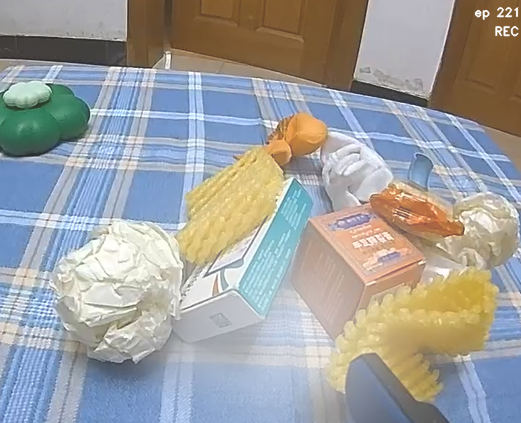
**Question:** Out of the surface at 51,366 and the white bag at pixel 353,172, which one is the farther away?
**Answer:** white bag at pixel 353,172

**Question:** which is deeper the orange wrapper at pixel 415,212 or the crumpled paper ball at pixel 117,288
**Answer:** orange wrapper

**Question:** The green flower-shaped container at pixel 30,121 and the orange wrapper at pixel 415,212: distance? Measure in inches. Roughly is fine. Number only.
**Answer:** 10

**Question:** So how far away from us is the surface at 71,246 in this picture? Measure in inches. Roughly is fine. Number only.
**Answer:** 9

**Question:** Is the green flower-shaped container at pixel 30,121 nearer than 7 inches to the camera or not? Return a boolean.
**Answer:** false

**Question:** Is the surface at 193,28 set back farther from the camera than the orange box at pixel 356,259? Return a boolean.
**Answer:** true

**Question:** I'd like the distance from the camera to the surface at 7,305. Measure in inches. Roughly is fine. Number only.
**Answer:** 8

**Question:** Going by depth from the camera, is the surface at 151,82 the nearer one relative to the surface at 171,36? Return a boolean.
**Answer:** true

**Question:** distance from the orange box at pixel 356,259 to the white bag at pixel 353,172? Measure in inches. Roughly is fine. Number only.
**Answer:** 3

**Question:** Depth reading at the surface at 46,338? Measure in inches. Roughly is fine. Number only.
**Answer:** 7

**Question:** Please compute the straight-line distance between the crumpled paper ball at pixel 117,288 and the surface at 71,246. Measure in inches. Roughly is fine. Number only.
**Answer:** 4

